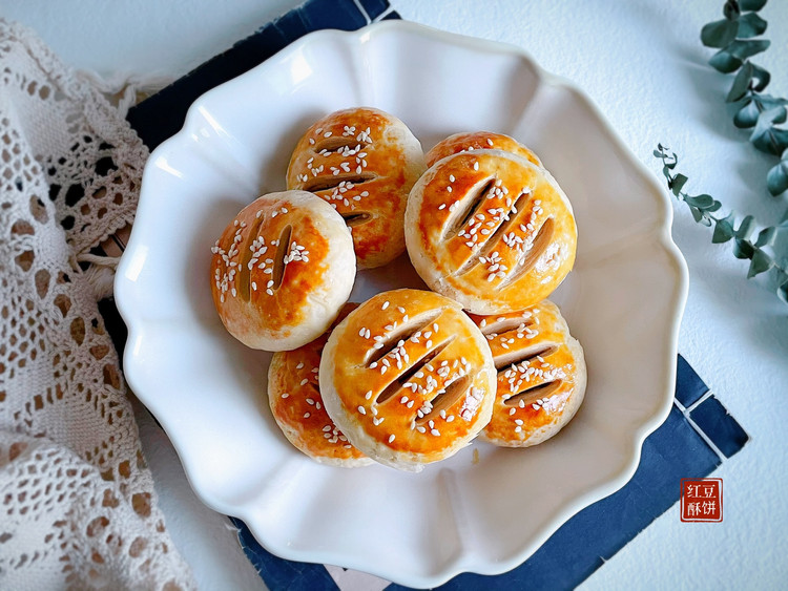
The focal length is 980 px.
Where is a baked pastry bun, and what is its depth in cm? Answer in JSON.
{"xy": [408, 379], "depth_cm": 33.6}
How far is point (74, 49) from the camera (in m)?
0.406
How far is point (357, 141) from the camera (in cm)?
36.2
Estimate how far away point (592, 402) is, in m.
0.369
